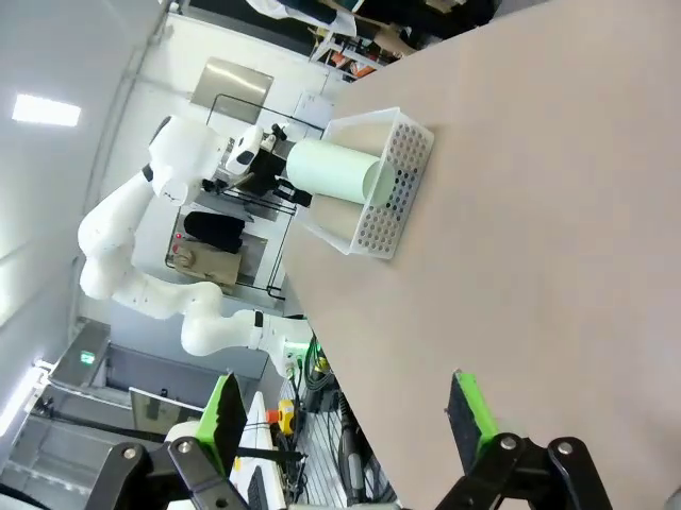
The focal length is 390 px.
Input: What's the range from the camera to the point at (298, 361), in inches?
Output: roughly 43.6 in
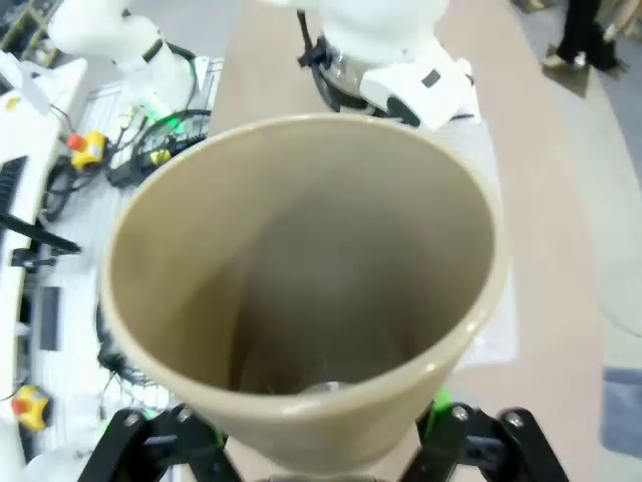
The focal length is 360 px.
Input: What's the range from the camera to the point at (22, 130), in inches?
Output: roughly 30.6 in
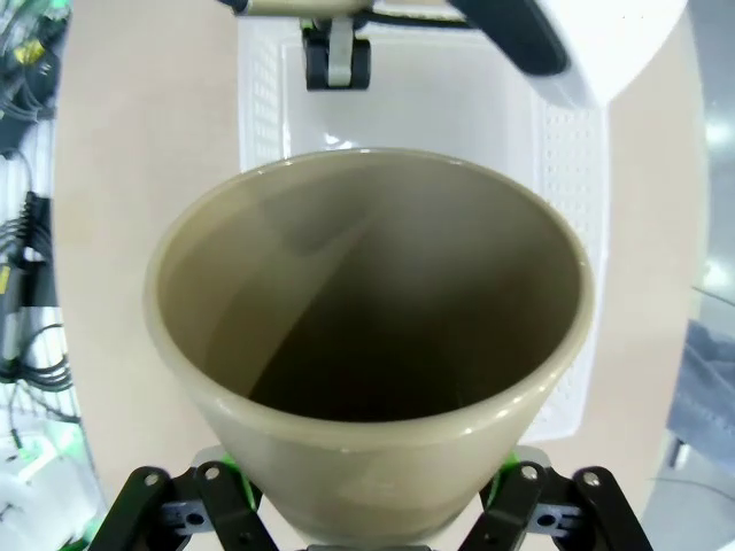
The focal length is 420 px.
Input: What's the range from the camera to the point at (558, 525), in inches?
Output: roughly 3.4 in
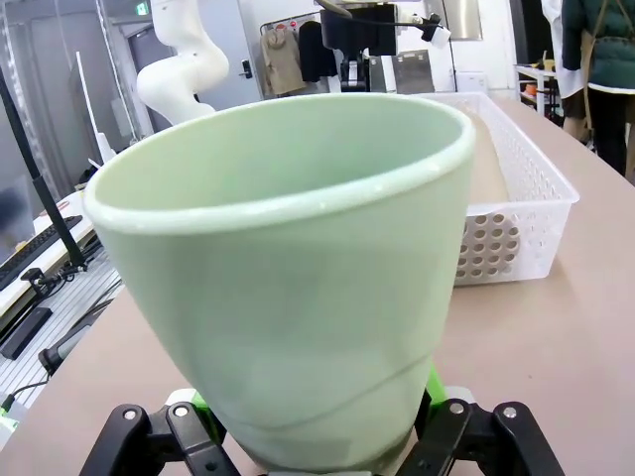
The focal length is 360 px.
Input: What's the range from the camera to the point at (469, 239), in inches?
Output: roughly 8.6 in
